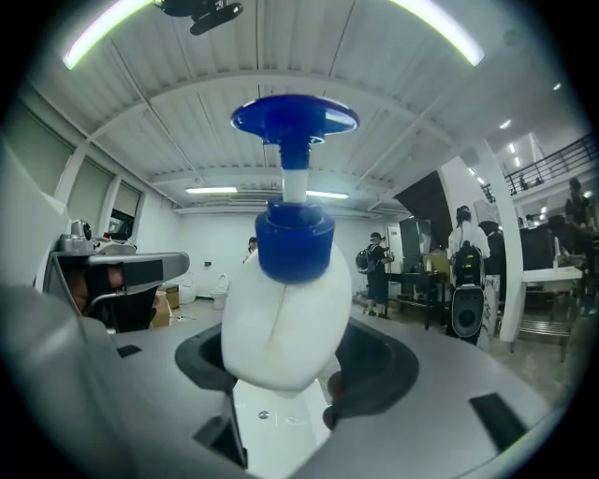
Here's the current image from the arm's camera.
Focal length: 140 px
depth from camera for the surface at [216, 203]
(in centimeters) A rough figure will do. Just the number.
351
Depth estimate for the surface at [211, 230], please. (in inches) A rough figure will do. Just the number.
144
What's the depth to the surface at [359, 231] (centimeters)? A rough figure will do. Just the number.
420
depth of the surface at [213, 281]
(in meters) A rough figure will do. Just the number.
3.45
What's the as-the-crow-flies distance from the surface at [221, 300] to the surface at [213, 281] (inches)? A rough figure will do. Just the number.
30
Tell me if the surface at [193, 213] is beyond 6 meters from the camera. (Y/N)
N
